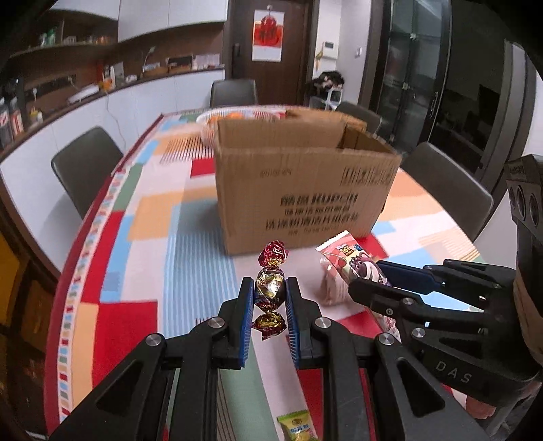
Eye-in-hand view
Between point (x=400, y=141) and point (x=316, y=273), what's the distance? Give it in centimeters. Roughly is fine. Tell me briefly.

Best guess: 172 centimetres.

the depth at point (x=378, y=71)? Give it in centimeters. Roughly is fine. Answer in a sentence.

The camera is 128 centimetres from point (x=378, y=71).

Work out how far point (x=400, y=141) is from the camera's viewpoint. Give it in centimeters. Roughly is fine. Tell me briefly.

Roughly 138 centimetres.

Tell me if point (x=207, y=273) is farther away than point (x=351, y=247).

Yep.

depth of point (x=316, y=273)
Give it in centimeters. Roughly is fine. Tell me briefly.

Roughly 27 centimetres.

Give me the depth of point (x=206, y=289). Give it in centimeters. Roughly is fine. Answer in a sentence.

I'd say 25 centimetres.

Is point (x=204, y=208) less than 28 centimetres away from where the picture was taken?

Nope.

